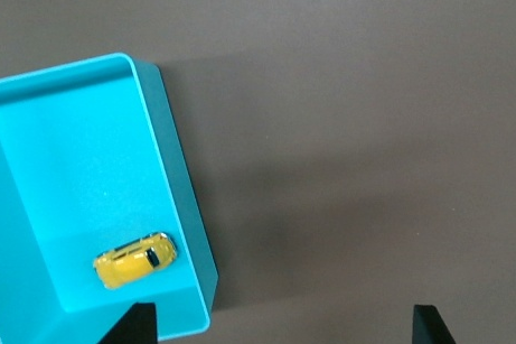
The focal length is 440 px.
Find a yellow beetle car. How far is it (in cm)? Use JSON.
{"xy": [148, 254], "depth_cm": 52.5}
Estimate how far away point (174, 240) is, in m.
0.573
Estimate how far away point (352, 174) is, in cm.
56.5
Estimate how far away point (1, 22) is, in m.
0.515
